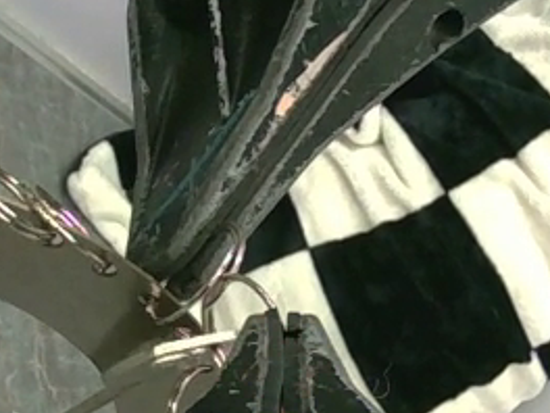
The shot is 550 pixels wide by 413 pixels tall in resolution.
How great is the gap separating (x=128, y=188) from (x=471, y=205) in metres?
0.276

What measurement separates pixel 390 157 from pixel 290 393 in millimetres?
617

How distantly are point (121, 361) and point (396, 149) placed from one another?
0.563 meters

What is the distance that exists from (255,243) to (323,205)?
0.062 m

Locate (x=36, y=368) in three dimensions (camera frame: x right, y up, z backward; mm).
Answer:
(-158, -107, -598)

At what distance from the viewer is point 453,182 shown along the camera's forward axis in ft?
2.295

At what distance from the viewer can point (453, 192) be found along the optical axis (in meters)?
0.697

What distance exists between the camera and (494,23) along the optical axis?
75.5cm

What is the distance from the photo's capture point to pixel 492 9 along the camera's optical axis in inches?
7.44

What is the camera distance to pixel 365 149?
0.723 meters

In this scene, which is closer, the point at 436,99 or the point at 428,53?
the point at 428,53

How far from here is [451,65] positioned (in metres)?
0.744

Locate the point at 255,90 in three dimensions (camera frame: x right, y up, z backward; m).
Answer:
(-0.004, 0.023, -0.180)

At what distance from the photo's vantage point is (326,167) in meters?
0.726

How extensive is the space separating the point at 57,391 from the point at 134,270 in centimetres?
46.9

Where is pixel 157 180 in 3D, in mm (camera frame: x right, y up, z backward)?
(-24, 5, -185)

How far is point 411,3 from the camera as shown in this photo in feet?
0.604

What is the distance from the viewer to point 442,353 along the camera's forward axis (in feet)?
2.308

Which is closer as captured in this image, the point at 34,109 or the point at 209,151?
the point at 209,151

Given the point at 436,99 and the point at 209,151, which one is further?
the point at 436,99

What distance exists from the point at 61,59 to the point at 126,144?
0.324ft
